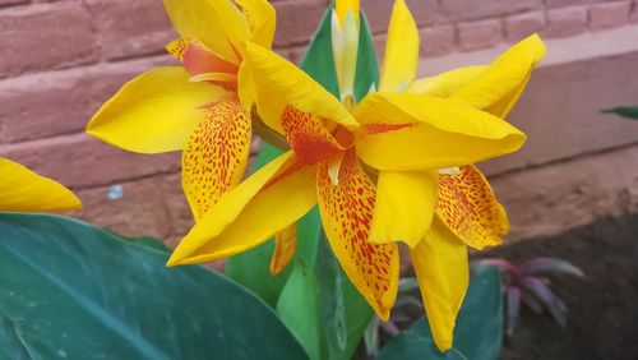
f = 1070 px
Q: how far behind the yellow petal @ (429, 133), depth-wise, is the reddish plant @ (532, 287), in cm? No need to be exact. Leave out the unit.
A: 57
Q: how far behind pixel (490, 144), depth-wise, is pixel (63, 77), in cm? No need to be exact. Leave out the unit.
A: 48
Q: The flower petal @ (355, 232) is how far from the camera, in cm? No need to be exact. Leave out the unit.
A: 40
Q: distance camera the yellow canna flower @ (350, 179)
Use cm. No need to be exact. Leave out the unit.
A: 41
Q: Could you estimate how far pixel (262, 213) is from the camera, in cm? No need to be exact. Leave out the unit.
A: 39
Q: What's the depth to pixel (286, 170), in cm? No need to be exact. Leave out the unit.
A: 40
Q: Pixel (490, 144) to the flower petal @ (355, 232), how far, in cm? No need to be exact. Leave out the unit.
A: 6
